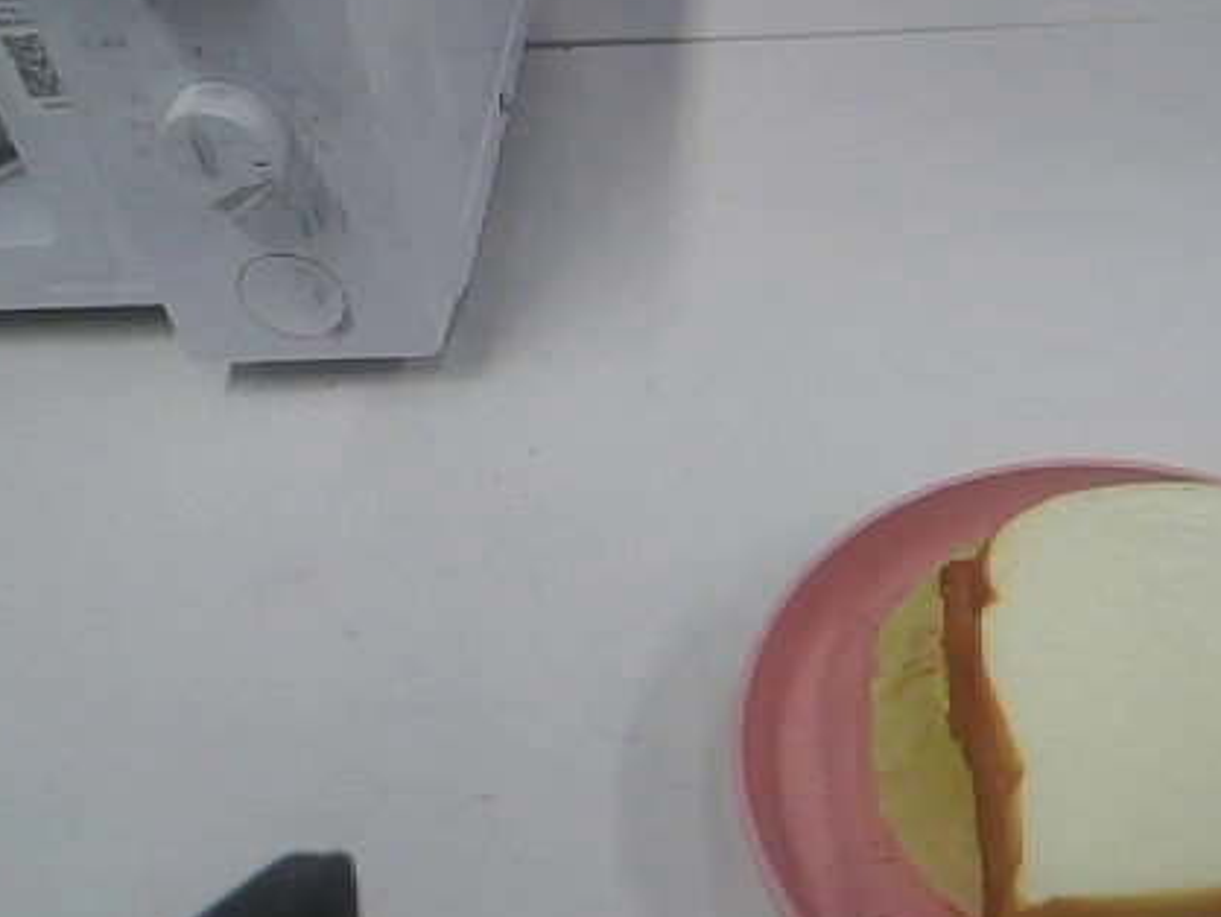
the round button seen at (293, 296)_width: 36 mm
